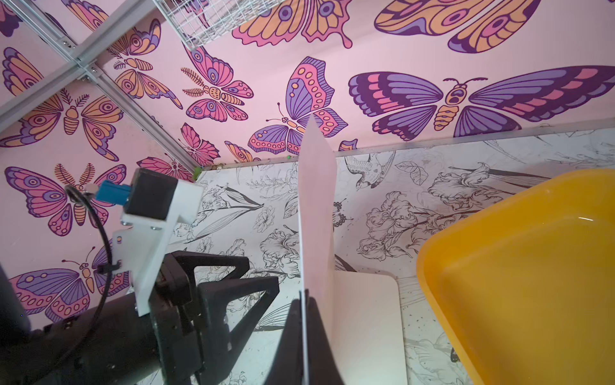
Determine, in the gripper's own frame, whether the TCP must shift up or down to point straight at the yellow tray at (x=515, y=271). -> down
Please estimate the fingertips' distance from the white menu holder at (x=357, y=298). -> about 24.5 centimeters
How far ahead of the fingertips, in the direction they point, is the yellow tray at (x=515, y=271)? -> about 13.6 centimeters
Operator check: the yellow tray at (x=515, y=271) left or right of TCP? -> right
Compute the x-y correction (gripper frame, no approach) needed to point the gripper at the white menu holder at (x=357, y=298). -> right 7.8 centimeters, down 18.0 centimeters
